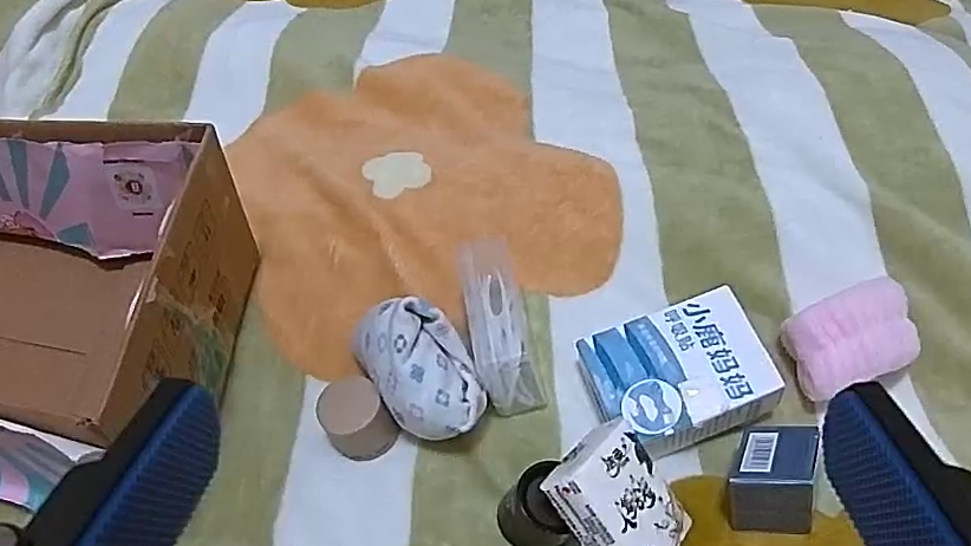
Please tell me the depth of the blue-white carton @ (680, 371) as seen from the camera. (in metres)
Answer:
0.326
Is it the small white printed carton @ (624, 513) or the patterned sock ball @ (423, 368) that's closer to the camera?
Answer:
small white printed carton
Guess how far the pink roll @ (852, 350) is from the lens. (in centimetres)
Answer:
33.6
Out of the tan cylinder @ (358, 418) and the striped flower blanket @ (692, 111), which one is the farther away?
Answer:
striped flower blanket
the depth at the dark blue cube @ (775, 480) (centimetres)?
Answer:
27.1
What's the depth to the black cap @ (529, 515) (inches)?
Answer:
10.7
